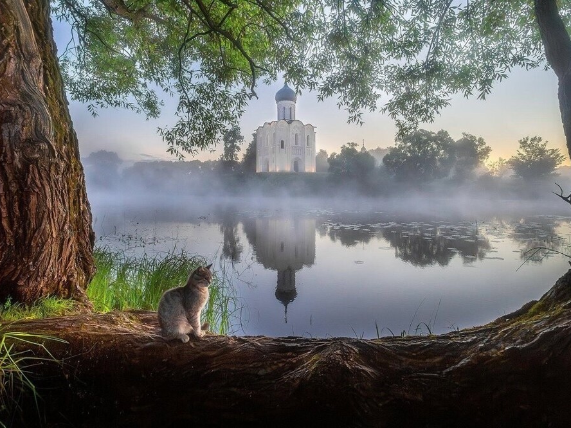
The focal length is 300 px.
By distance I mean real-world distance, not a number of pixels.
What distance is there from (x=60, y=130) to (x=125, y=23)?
13.3 feet

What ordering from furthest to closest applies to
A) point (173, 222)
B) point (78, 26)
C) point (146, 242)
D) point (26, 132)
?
point (173, 222) → point (146, 242) → point (78, 26) → point (26, 132)

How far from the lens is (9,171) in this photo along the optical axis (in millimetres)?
2150

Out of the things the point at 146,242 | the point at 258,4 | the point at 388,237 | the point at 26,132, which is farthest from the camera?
the point at 388,237

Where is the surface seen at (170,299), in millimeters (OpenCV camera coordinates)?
(-639, 478, 1725)

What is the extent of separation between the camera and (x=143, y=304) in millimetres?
3780

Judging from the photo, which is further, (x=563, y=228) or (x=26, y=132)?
(x=563, y=228)

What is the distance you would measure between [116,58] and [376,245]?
8.43 m

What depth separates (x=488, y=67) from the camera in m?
4.12

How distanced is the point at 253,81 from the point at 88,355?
4.04 m

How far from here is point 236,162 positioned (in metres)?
20.6

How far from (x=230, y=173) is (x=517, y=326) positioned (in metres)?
19.7

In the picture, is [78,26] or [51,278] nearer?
[51,278]

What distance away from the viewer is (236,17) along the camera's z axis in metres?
4.43

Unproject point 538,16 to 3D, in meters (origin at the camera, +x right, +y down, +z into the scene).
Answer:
(1.77, -1.38, 2.04)

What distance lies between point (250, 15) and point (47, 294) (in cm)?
431

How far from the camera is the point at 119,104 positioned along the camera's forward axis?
20.4 ft

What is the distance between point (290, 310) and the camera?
5.43 meters

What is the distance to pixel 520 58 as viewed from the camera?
4000 millimetres

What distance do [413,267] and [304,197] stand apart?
1921cm

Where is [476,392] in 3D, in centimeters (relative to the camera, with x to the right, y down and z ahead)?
(82, 77, 127)

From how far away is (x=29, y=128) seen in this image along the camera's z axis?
2.21 metres

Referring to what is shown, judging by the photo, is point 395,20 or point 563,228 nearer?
point 395,20
